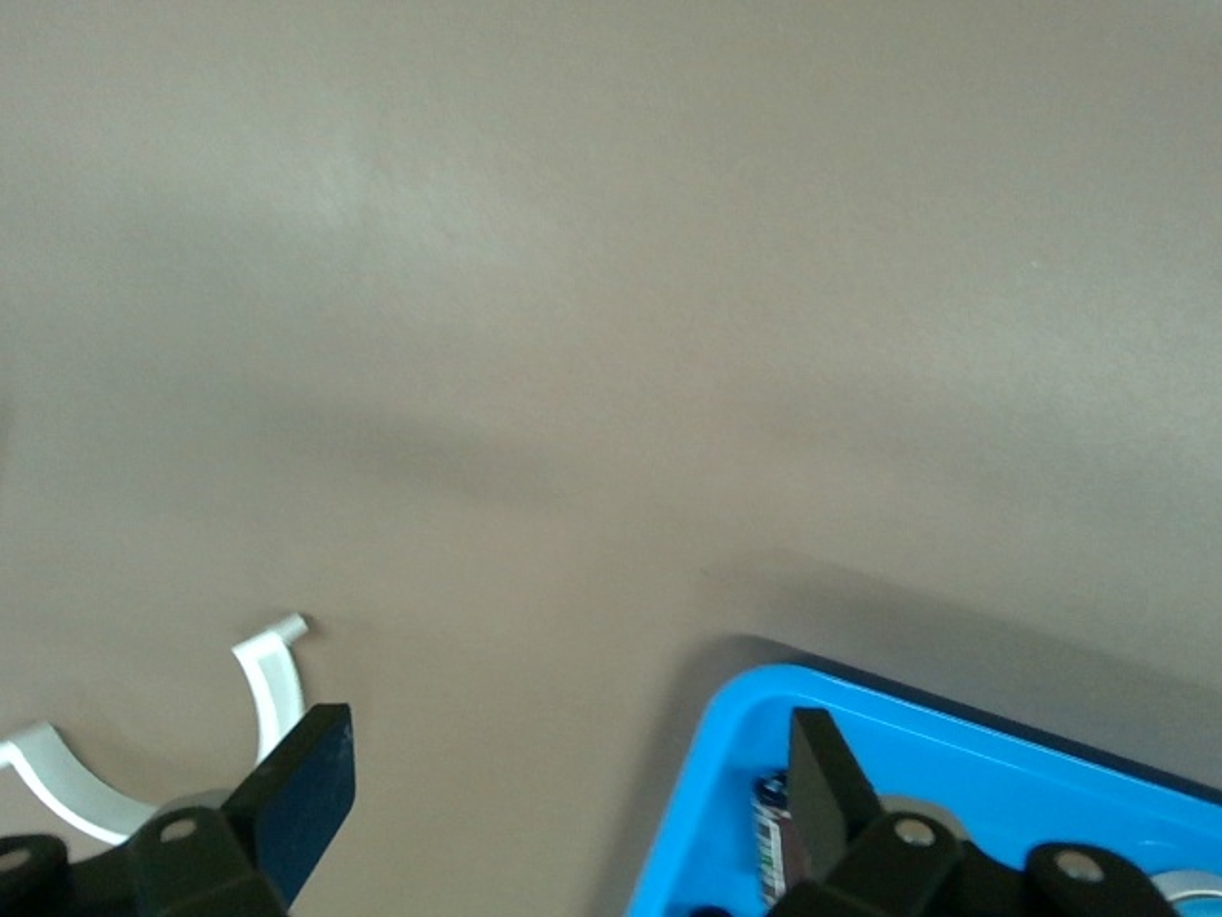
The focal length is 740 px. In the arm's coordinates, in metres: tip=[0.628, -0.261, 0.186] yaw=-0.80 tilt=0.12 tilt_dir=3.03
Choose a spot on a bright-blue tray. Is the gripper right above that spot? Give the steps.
Bright-blue tray: at (1020, 793)
Spot straight below the gripper: (634, 530)
Gap right in the picture: about 0.186 m
Gap up in the picture: about -0.130 m
Picture right, in the arm's axes = (cos(yaw), sin(yaw)) = (cos(-0.80), sin(-0.80)) = (0.697, -0.717)
Picture up, in the arm's axes = (-sin(yaw), cos(yaw)) = (0.717, 0.697)
Move = gap right * picture right + gap up * picture up = 0.186 * (0.697, -0.717) + (-0.130) * (0.717, 0.697) = (0.036, -0.224) m
Target = tip + move = (0.628, -0.261) + (0.036, -0.224) = (0.664, -0.485) m
Length of the move = sqrt(0.036^2 + (-0.224)^2) = 0.227 m
Lined up (within 0.02 m)? 0.227 >= 0.02, so no
